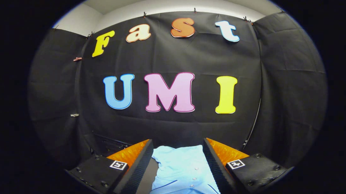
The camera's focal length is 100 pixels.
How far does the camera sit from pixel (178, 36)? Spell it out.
Six hundred eighty-three millimetres
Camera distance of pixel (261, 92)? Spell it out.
Six hundred fourteen millimetres
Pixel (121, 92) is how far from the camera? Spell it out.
Seven hundred sixty-six millimetres
